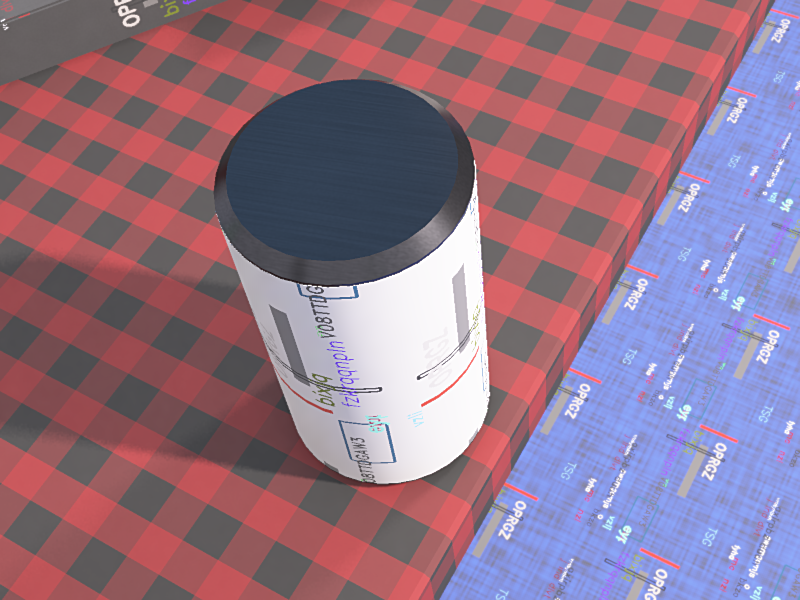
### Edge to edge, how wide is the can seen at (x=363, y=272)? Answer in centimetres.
For the can seen at (x=363, y=272), the width is 6.3 cm.

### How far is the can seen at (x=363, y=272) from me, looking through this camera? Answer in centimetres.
The camera sees the can seen at (x=363, y=272) at a depth of 26.9 cm.

